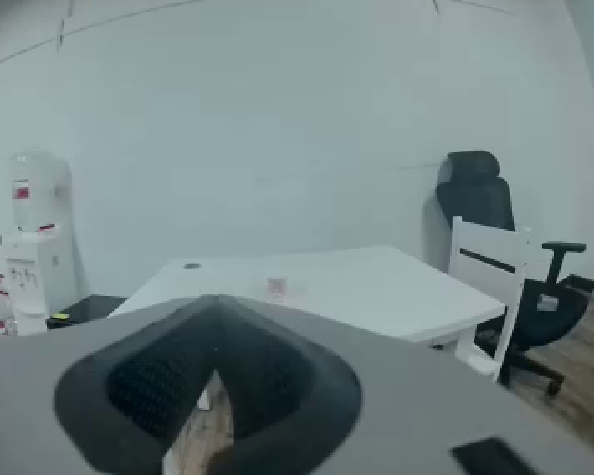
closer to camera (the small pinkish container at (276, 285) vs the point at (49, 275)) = The small pinkish container at (276, 285).
